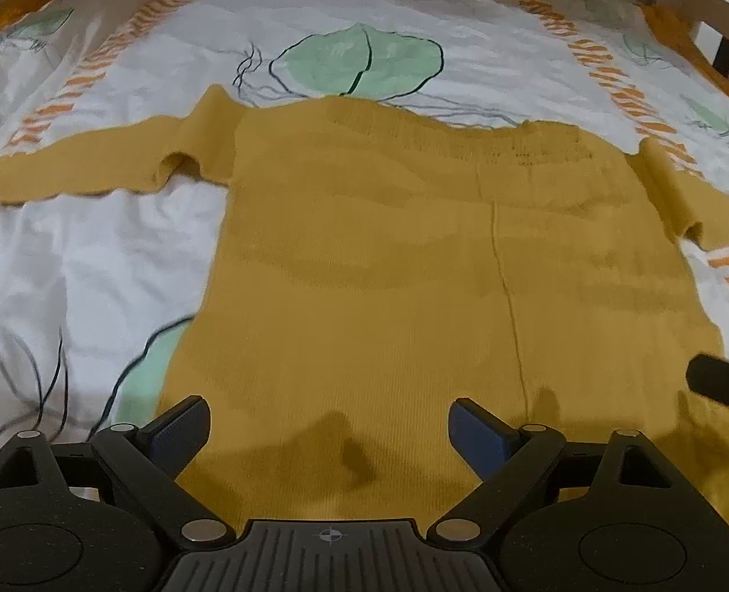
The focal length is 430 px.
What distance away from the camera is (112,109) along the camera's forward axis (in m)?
0.412

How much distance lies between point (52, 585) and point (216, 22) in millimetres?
782

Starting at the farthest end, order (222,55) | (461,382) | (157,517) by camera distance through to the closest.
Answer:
(222,55) > (461,382) > (157,517)

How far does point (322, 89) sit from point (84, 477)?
18.83 inches

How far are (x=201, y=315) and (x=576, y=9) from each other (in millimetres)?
1136

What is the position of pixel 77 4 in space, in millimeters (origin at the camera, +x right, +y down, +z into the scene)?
(-539, -579, 550)

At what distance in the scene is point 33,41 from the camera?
0.468 m

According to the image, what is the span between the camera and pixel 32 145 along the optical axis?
1.212 feet

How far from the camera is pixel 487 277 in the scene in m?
0.276

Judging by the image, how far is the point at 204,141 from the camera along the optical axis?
0.324 metres

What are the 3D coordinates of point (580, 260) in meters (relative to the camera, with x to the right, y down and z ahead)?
(0.162, -0.027, 0.292)

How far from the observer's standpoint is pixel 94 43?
553 mm

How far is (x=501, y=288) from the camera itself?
0.271 m

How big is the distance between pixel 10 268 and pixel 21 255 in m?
0.016

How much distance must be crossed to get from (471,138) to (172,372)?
0.328m

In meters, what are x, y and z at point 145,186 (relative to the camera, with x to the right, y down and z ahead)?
(-0.178, -0.091, 0.313)

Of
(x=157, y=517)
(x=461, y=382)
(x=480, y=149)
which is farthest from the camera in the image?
(x=480, y=149)

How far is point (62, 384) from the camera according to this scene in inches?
8.01

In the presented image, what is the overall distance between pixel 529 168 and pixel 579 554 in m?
0.362

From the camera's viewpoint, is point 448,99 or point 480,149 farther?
point 448,99

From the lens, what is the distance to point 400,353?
9.35 inches

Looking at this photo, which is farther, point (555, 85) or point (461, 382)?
point (555, 85)

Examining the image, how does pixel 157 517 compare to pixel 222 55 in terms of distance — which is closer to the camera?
pixel 157 517
